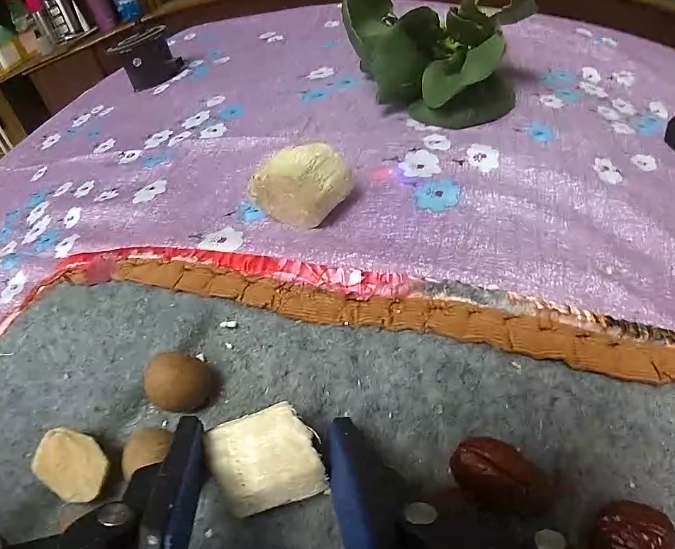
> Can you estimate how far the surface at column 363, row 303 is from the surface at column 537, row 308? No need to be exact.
6 cm
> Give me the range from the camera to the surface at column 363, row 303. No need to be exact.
16 cm
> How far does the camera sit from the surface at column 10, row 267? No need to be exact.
23 cm
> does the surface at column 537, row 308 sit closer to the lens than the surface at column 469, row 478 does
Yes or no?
no
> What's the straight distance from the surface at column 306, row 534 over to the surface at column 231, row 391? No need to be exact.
6 cm
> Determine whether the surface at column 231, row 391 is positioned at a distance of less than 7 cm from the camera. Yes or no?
no
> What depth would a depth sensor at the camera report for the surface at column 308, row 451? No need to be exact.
11 cm
